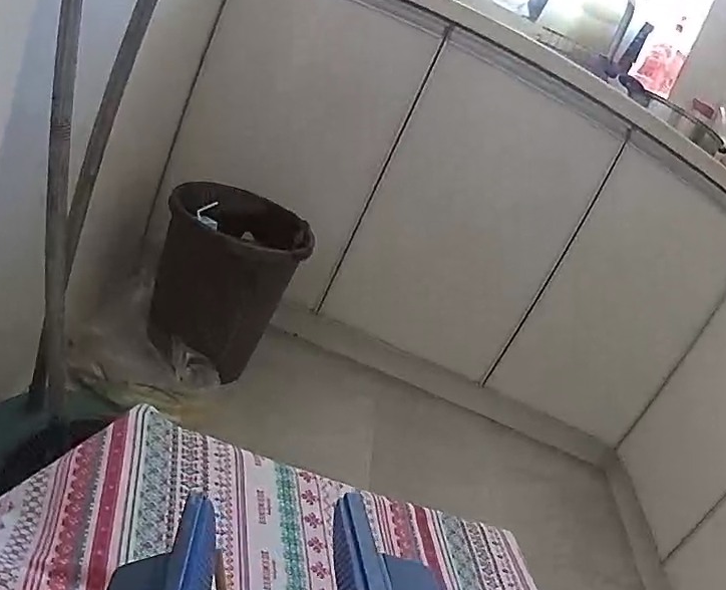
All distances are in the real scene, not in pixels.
What's the length of the vector from point x=448, y=449 to point x=714, y=110? Tell me briefly.
approx 1.187 metres
Need the farther of point x=359, y=553 and point x=714, y=110 from the camera. Tell me briefly.
My answer is point x=714, y=110.
does the camera sit more than 1.6 metres from point x=189, y=177
(Y/N)
N
Guess how far point x=35, y=185 is from the lens. Tell me briefly.
The camera is 0.589 metres from point x=35, y=185.
depth from camera for point x=448, y=449
Tell me briefly.
1.246 metres or so.
